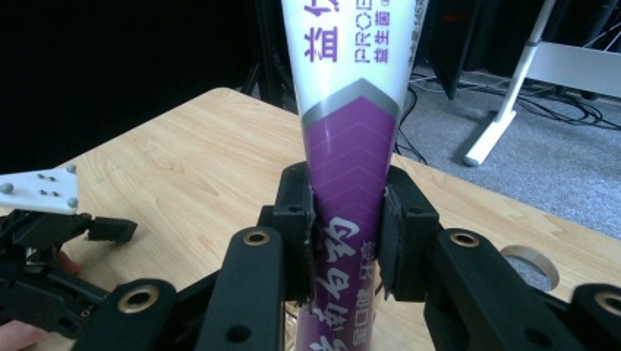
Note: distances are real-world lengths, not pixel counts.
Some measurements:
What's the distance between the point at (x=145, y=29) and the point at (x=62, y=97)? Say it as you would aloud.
Thirty-two centimetres

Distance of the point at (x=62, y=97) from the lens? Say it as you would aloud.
Eighty-seven centimetres

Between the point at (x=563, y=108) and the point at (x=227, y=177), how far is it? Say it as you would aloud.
One hundred eighty-two centimetres

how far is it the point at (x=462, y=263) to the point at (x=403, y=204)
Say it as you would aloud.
Two centimetres

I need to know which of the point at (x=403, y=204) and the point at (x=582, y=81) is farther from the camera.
The point at (x=582, y=81)

